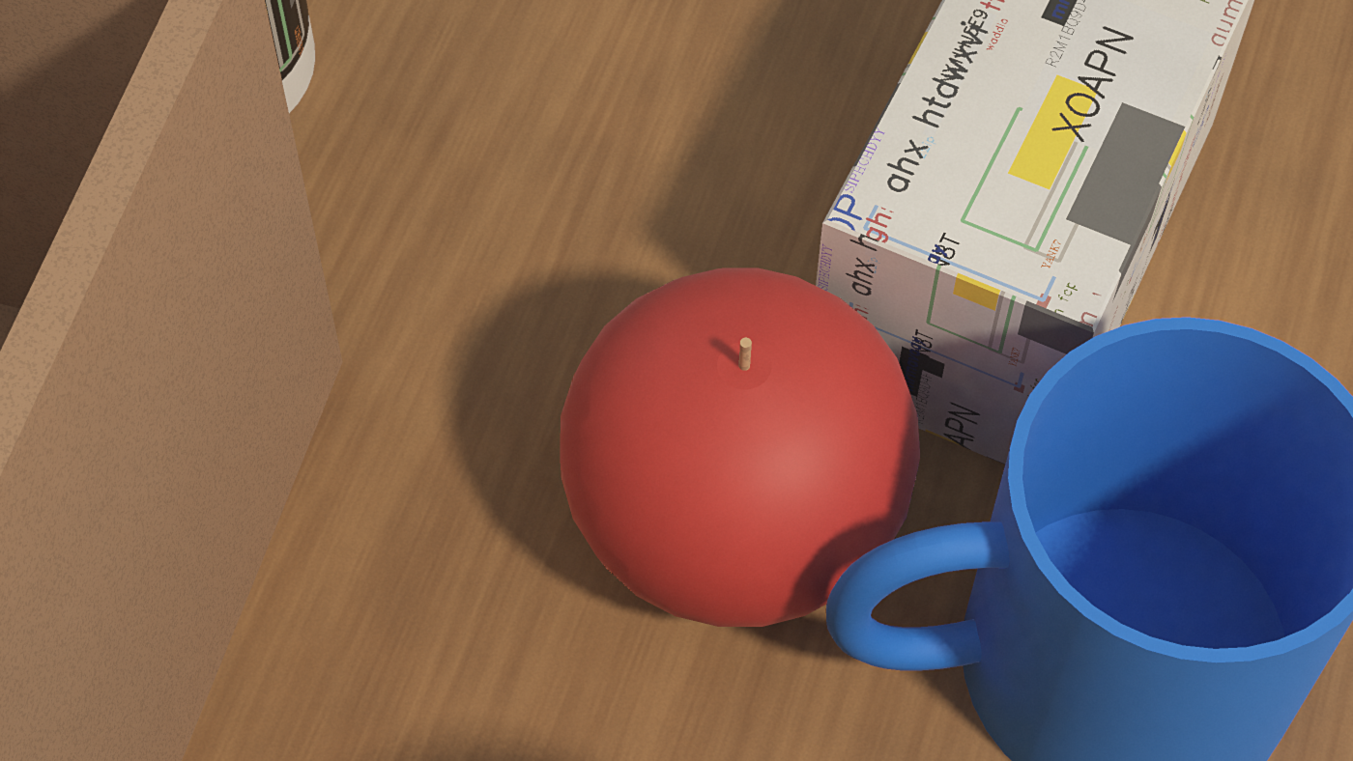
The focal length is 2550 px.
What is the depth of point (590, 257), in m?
0.67
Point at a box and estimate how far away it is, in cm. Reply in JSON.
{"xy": [1021, 190], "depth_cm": 58.7}
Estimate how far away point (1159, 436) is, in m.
0.59
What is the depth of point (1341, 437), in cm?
54.8
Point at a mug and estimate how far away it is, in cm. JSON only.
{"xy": [1159, 535], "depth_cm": 62.4}
